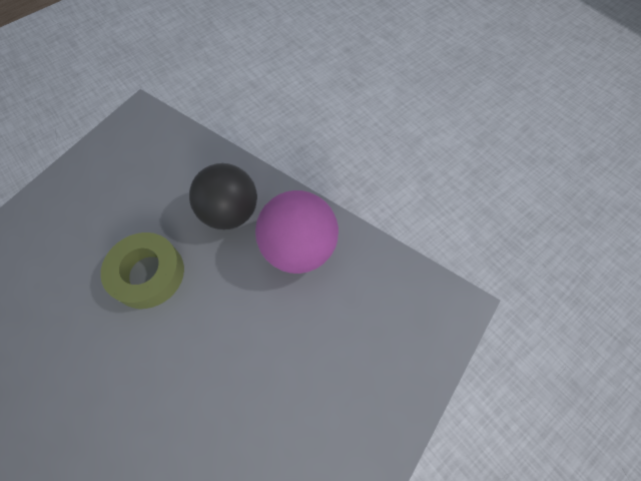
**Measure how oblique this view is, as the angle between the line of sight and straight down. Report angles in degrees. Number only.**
25

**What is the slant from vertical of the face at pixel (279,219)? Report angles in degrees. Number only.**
69

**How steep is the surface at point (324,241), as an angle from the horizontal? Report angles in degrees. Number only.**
56

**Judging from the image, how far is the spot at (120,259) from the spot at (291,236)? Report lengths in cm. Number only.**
15

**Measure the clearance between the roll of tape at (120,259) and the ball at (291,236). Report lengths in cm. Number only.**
7

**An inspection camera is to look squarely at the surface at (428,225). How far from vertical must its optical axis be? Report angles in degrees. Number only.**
0

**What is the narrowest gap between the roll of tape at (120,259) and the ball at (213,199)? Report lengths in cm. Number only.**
3

